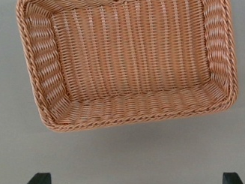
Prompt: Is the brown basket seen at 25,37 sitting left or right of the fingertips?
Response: The brown basket seen at 25,37? left.

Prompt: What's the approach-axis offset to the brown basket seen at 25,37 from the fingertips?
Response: I'd say 12.3 inches.

